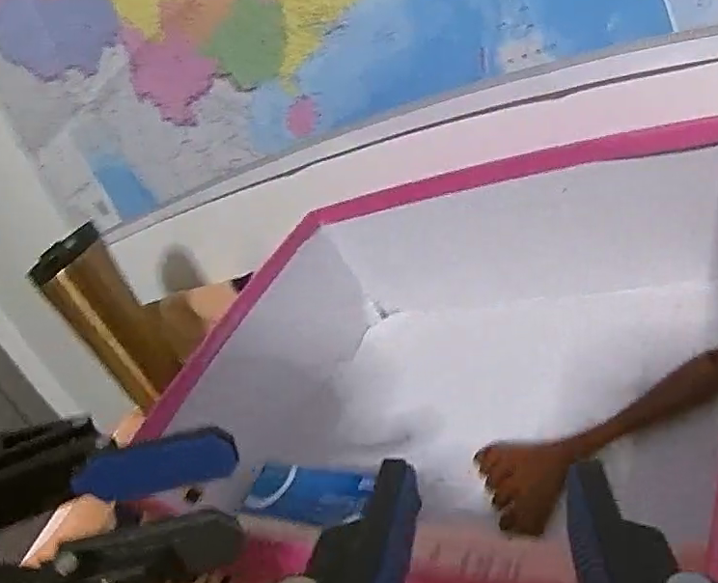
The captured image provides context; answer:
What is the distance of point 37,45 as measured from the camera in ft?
1.876

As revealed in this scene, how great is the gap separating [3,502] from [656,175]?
1.084 feet

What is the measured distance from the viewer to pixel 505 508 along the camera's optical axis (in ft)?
0.848

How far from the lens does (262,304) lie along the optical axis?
0.389m

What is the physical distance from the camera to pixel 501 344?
366 millimetres

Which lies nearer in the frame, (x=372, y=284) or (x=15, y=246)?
(x=372, y=284)

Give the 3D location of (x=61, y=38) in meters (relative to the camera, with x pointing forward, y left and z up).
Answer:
(0.540, 0.333, 0.268)

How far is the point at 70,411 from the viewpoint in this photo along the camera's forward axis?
1.424 meters

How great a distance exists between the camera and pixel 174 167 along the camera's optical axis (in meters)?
0.569

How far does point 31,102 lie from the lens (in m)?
0.648

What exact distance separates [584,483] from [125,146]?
60.5 centimetres

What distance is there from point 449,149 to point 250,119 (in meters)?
0.176

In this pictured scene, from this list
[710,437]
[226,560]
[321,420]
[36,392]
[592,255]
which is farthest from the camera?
[36,392]

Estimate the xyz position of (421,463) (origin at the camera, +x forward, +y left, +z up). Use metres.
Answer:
(0.325, -0.033, -0.097)

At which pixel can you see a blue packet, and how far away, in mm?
(311, 489), 316 mm

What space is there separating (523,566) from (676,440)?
148mm

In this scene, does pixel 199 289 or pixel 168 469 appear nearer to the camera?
pixel 168 469

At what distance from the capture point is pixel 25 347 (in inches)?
53.35
